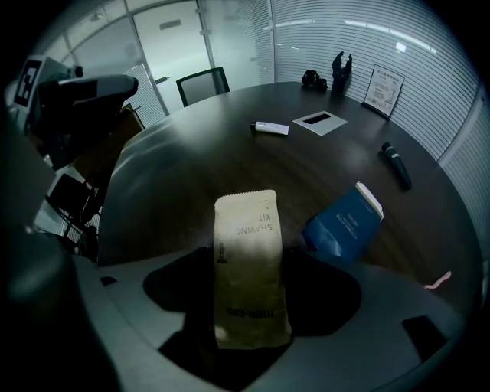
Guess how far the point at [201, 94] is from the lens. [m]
0.846
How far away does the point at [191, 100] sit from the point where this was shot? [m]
0.851
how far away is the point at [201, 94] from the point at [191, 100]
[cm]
10.4
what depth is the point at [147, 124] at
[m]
1.304
